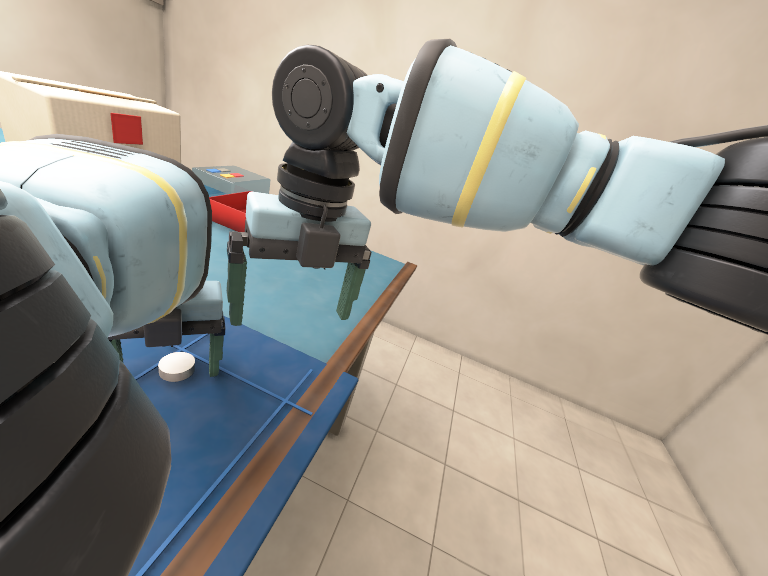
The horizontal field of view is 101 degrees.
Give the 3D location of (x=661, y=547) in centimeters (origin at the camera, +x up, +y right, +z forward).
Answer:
(-99.5, 106.4, 121.5)

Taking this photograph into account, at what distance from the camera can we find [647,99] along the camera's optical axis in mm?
1264

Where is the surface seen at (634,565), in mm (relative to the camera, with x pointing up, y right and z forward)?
(-986, 890, 1127)

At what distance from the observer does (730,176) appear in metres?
0.169

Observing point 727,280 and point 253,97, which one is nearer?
point 727,280

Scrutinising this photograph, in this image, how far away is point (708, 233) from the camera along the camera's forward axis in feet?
0.561

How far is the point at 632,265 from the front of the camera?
4.906 ft

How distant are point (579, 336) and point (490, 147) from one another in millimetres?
1826

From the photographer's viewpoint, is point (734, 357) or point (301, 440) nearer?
point (301, 440)

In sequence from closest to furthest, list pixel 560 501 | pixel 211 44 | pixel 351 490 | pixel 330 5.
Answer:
pixel 351 490, pixel 560 501, pixel 330 5, pixel 211 44

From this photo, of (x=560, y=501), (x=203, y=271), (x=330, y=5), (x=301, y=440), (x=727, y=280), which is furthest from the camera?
(x=330, y=5)

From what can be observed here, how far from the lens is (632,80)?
4.123ft

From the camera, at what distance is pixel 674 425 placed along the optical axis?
5.633 ft

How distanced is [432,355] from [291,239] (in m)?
1.682

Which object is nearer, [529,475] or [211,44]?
[529,475]

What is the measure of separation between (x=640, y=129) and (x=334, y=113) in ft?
5.306

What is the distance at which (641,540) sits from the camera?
3.995 ft

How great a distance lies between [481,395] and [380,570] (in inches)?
38.00

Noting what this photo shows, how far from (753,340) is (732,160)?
6.602 feet

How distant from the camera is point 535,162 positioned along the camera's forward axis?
0.193 metres

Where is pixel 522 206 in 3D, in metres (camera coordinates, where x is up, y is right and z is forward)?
(0.053, 0.090, 0.206)

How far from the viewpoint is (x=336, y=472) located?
1.120 meters

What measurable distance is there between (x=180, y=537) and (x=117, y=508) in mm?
314
